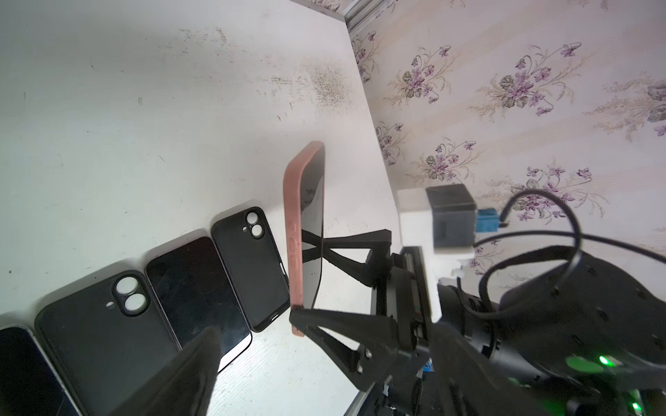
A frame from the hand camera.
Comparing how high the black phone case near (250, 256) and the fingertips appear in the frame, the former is higher.
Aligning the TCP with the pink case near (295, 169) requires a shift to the left.
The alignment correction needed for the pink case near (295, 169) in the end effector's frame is 2 cm to the left and 4 cm up.
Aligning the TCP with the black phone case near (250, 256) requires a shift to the left.
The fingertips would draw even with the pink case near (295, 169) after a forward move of 8 cm.
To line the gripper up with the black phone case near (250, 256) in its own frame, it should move 11 cm to the left and 12 cm down.
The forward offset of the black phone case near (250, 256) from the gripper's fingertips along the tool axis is 20 cm.
